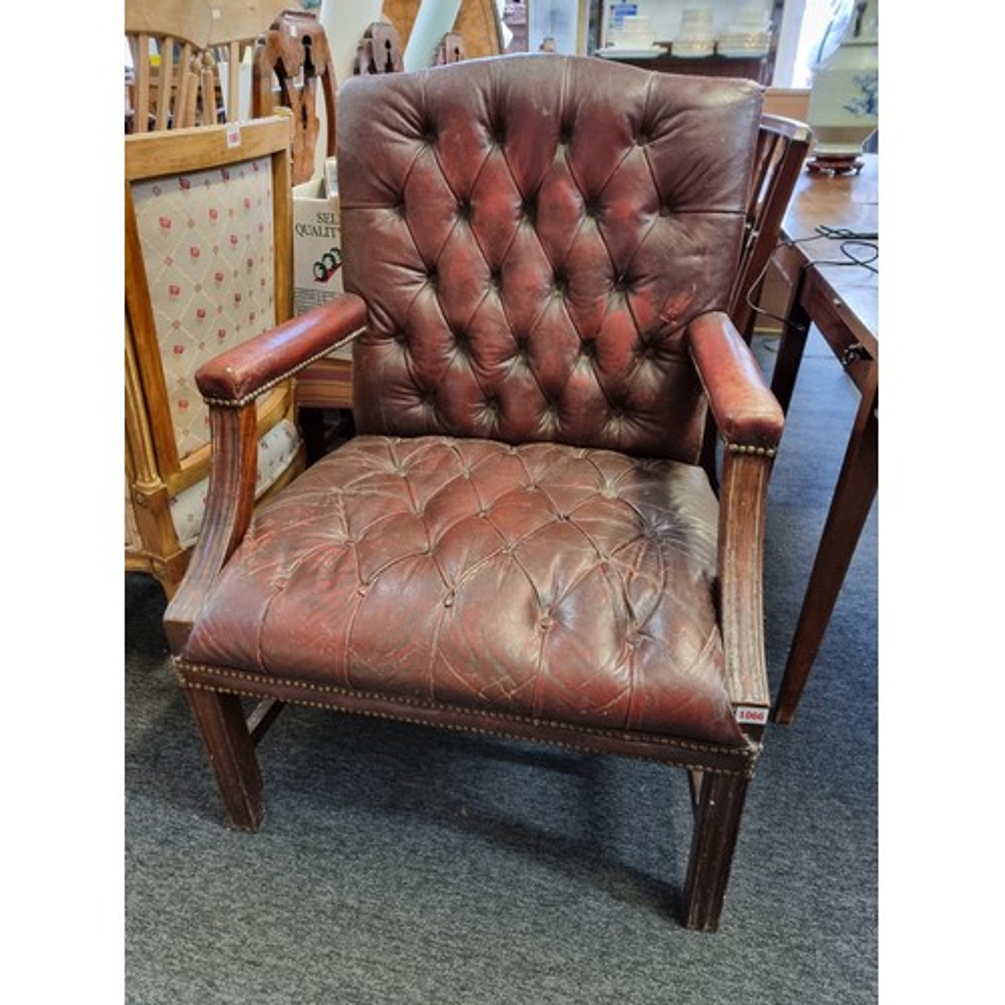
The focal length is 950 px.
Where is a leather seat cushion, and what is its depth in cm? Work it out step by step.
Pixel: (485, 585)
Edges: (228, 565), (714, 601)
Span in pixels = sqrt((714 - 228)^2 + (601 - 565)^2) = 487 px
True span: about 53.6 cm
Distance from the camera = focal length * true span / span in pixels = 950 * 53.6 / 487 = 104.6 cm
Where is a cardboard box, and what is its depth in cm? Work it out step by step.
Pixel: (316, 246)
Edges: (316, 179), (316, 306)
Span in pixels = 306 - 179 = 127 px
True span: about 22.7 cm
Distance from the camera = focal length * true span / span in pixels = 950 * 22.7 / 127 = 169.8 cm
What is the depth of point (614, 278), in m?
1.259
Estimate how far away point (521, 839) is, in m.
1.245
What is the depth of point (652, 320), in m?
1.246
